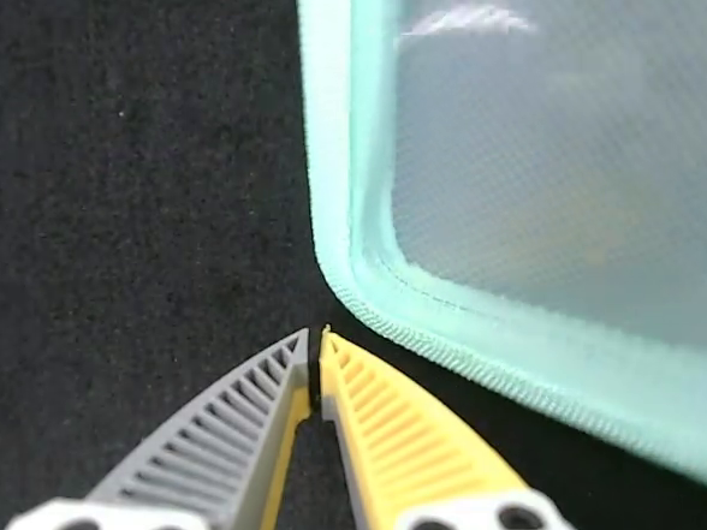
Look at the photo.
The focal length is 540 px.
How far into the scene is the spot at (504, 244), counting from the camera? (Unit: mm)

Approximately 153 millimeters.

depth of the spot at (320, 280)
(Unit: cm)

Approximately 17.4 centimeters.

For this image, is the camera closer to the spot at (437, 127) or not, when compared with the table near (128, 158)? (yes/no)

Yes.

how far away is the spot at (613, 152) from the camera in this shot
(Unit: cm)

Approximately 14.8 centimeters.

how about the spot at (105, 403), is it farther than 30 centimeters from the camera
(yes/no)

No.

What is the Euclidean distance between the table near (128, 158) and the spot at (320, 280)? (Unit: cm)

Approximately 8.1 centimeters.

